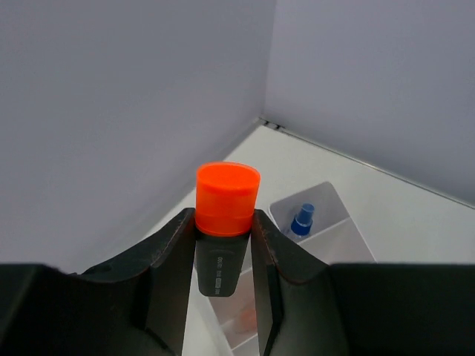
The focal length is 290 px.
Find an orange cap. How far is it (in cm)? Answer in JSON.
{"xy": [226, 185], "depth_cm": 11.4}
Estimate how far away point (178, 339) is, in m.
0.106
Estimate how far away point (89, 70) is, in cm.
27.8
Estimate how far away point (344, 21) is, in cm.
50.4
